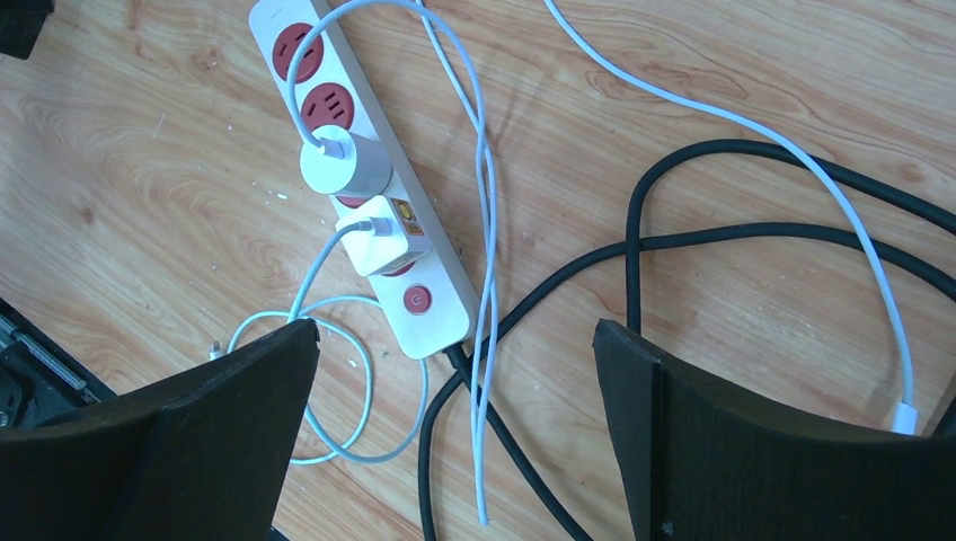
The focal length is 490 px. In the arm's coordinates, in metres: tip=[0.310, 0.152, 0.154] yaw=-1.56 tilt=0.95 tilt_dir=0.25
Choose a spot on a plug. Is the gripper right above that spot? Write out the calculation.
Plug: pixel (392, 245)
Going straight down, the gripper lands at: (537, 312)
Error right in the picture ≈ -0.059 m
Error up in the picture ≈ 0.034 m
Picture right, in the arm's axes = (cos(yaw), sin(yaw)) = (cos(-1.56), sin(-1.56)) = (0.011, -1.000)
Picture up, in the arm's axes = (-sin(yaw), cos(yaw)) = (1.000, 0.011)
Move = error right · picture right + error up · picture up = -0.059 · (0.011, -1.000) + 0.034 · (1.000, 0.011) = (0.033, 0.059) m
Goal = tip + move = (0.310, 0.152) + (0.033, 0.059) = (0.343, 0.211) m
Length of the move = √(0.033² + 0.059²) = 0.068 m
Lined up (within 0.02 m)? 0.068 ≥ 0.02, so no
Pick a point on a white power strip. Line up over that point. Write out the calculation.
White power strip: pixel (426, 295)
Going straight down, the gripper lands at: (537, 312)
Error right in the picture ≈ -0.056 m
Error up in the picture ≈ 0.009 m
Picture right, in the arm's axes = (cos(yaw), sin(yaw)) = (cos(-1.56), sin(-1.56)) = (0.011, -1.000)
Picture up, in the arm's axes = (-sin(yaw), cos(yaw)) = (1.000, 0.011)
Move = error right · picture right + error up · picture up = -0.056 · (0.011, -1.000) + 0.009 · (1.000, 0.011) = (0.008, 0.056) m
Goal = tip + move = (0.310, 0.152) + (0.008, 0.056) = (0.318, 0.208) m
Length of the move = √(0.008² + 0.056²) = 0.057 m
Lined up already (within 0.02 m)? 0.057 ≥ 0.02, so no
